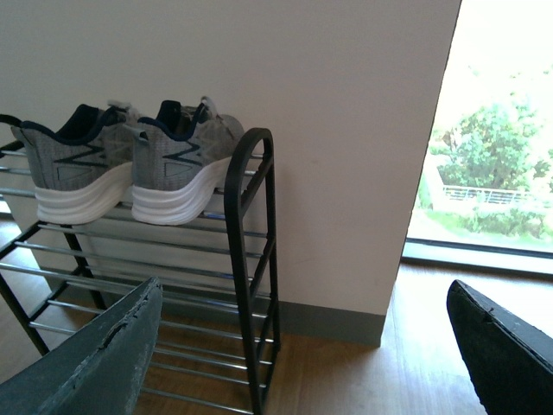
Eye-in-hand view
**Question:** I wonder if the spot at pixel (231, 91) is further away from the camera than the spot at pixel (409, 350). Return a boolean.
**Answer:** false

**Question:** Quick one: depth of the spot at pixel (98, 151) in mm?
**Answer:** The depth is 399 millimetres.

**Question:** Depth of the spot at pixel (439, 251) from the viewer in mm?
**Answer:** 1177 millimetres, roughly.

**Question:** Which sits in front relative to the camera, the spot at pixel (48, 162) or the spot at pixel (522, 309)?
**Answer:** The nearer one is the spot at pixel (48, 162).

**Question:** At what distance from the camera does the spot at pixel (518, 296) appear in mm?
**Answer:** The depth is 976 millimetres.

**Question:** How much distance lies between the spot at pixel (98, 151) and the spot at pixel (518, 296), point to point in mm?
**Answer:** I'd say 1116 millimetres.

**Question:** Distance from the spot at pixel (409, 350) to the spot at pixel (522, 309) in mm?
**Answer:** That's roughly 376 millimetres.

